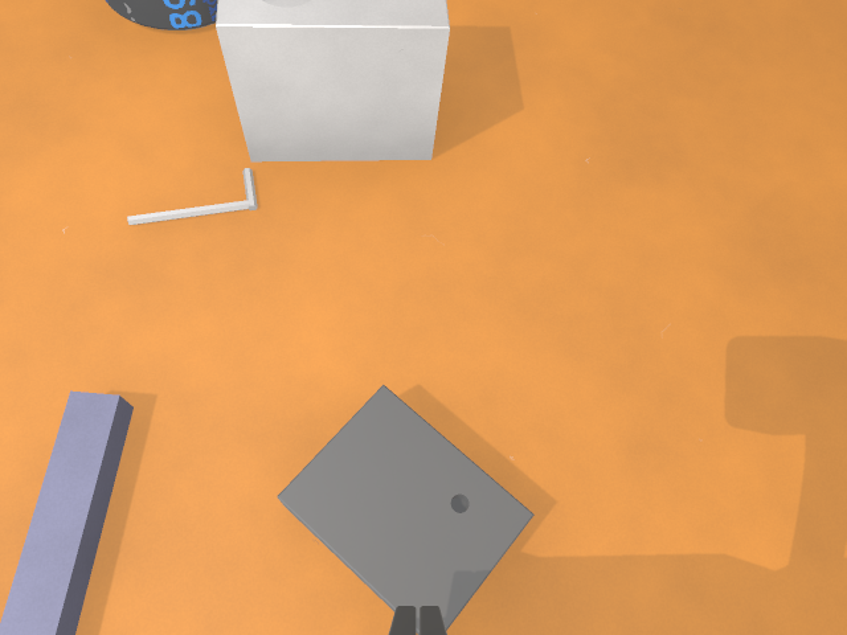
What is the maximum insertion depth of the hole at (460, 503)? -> 0.7 cm
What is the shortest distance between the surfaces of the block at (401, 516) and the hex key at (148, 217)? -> 9.7 cm
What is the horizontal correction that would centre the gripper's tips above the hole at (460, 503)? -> 3.9 cm
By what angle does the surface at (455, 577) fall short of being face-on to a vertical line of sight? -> 0 degrees
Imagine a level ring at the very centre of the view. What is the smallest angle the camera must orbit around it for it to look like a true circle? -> 25 degrees
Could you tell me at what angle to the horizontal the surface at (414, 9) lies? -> 0 degrees
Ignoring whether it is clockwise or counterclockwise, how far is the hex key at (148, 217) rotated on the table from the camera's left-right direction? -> 12 degrees
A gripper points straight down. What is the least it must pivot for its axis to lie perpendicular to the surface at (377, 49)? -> 90 degrees
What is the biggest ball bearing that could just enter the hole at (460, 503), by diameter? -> 0.6 cm
